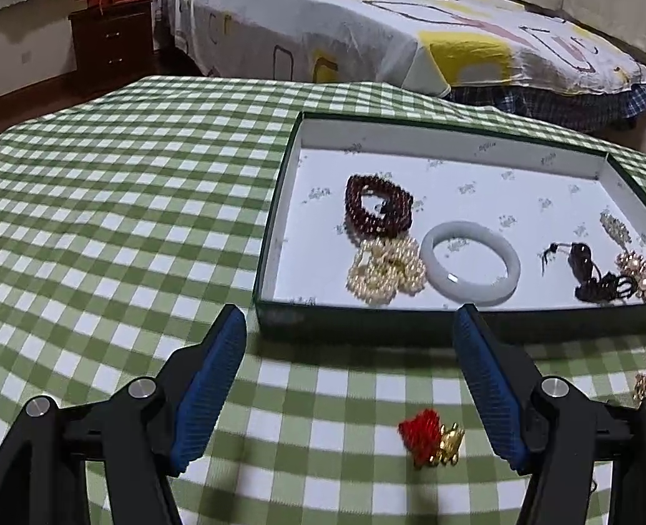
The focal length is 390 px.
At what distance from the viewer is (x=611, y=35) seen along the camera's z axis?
1.081 meters

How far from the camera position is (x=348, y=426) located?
0.169m

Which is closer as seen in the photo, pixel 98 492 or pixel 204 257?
pixel 98 492

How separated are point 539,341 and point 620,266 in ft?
0.416

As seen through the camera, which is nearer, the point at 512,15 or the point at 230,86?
the point at 230,86

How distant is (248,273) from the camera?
0.232 m

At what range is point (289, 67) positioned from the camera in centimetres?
77.3

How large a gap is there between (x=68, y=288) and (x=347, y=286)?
0.590 ft

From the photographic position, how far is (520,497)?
138mm

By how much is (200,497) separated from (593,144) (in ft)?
2.071

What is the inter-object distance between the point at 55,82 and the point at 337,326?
2494 millimetres

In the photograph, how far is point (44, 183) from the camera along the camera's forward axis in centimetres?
28.8

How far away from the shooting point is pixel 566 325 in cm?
18.5

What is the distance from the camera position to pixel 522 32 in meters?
0.764

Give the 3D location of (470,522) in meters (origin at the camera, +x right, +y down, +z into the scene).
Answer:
(0.061, 0.117, 0.133)

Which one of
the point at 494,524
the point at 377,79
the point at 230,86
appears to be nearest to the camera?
the point at 494,524

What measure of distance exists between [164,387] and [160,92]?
534 mm

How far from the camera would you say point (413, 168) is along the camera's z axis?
324mm

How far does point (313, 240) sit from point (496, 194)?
169 mm

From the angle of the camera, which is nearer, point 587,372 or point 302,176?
point 587,372

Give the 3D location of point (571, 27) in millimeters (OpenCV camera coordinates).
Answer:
(1027, -947, 1127)

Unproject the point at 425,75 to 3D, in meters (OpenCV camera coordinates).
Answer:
(0.149, -0.271, 0.499)

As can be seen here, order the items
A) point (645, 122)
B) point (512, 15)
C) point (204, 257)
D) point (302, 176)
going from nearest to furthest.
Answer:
1. point (204, 257)
2. point (302, 176)
3. point (512, 15)
4. point (645, 122)
